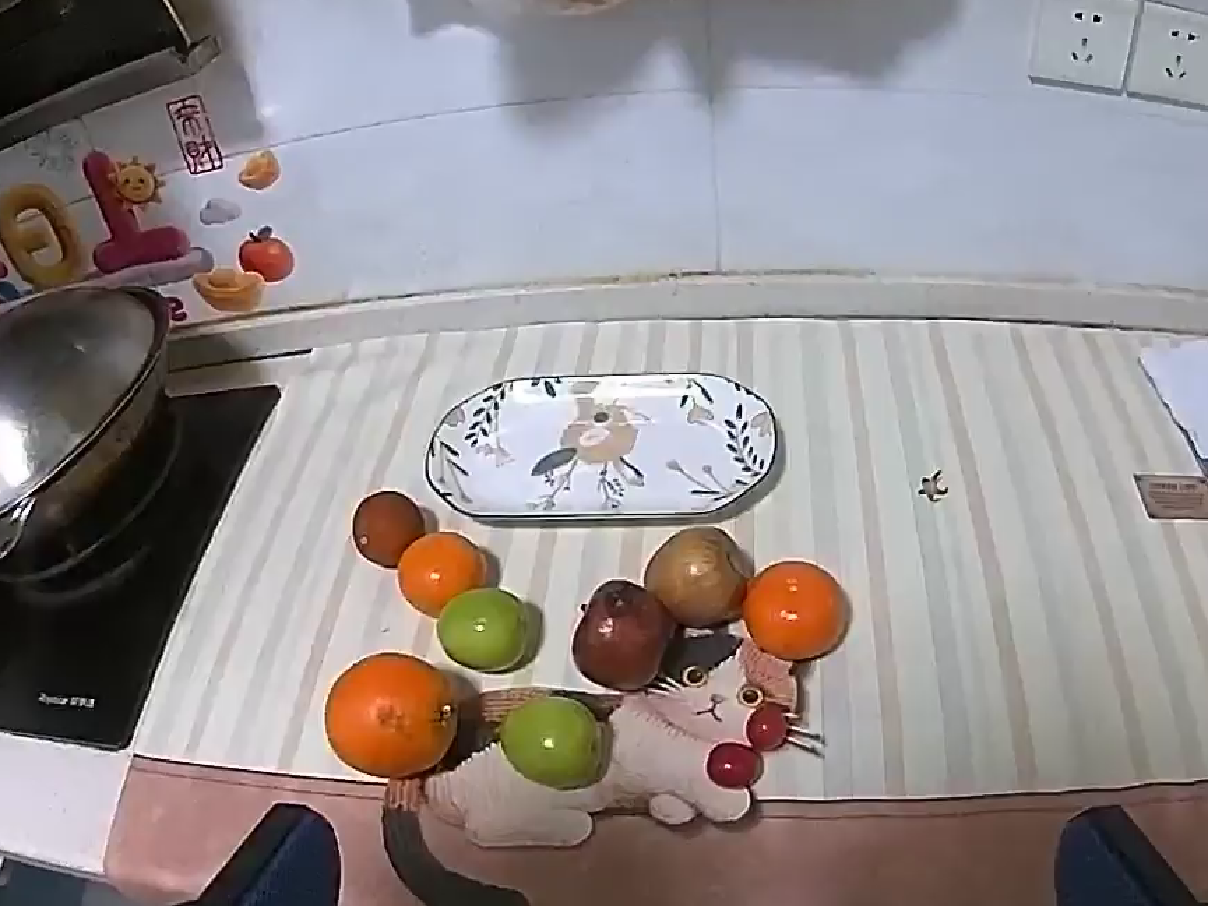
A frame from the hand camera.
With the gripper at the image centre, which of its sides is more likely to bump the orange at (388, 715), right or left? left
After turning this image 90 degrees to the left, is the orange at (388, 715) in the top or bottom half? bottom
